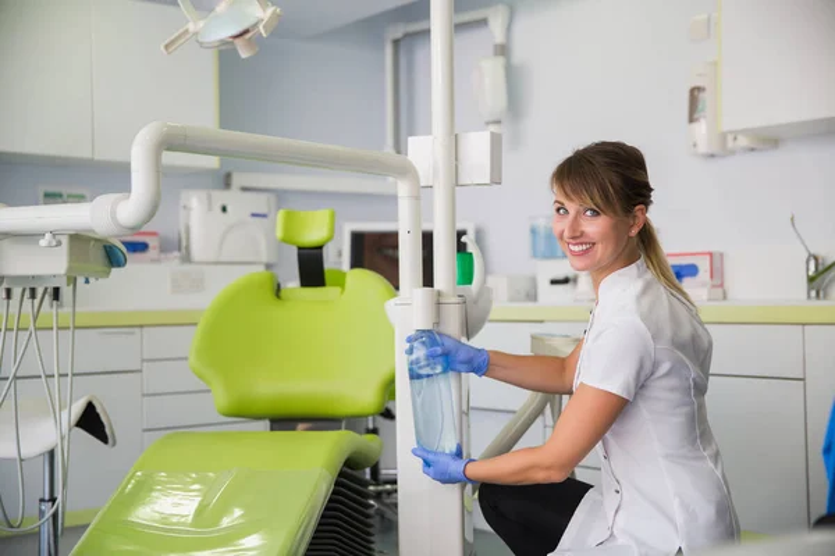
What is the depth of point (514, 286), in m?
4.07
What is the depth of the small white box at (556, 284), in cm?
392.2
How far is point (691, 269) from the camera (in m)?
3.47
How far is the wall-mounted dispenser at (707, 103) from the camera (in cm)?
348.8
